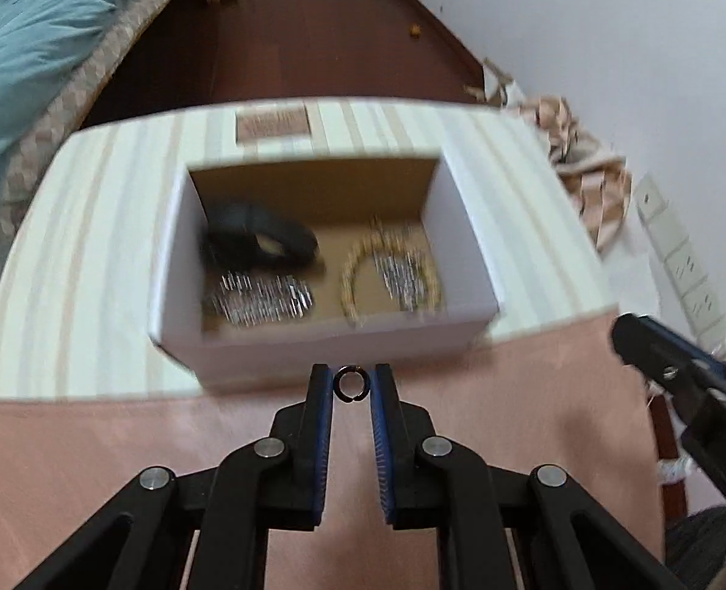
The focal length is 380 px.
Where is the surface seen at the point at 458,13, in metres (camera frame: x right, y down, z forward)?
(0.414, -1.163, 1.203)

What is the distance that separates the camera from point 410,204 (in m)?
0.279

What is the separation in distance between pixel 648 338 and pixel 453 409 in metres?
0.137

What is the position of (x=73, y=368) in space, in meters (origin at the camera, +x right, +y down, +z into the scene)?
(-0.209, 0.057, 0.209)

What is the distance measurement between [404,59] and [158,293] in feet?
4.832

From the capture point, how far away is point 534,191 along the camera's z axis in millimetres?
335

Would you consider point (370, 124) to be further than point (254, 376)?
Yes

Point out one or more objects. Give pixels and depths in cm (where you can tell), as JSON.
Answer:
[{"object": "open white box", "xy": [321, 345], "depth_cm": 18.7}, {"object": "silver chain", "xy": [258, 297]}, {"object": "small black ring", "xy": [349, 374]}, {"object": "striped tabletop", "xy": [95, 229], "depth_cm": 26.4}, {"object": "black band", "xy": [258, 241]}, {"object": "pink mat", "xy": [114, 448], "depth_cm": 19.1}]

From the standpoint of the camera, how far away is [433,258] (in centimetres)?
27.7

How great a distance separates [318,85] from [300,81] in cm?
7.2

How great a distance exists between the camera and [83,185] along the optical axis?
285mm

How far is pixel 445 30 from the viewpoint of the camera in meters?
1.338

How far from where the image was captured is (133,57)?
3.912 feet

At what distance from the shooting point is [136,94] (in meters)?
1.047

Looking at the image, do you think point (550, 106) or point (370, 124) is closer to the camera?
point (370, 124)

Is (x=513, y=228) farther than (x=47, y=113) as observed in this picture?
No

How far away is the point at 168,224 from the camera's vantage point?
189 mm

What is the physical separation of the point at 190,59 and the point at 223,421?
1539 millimetres
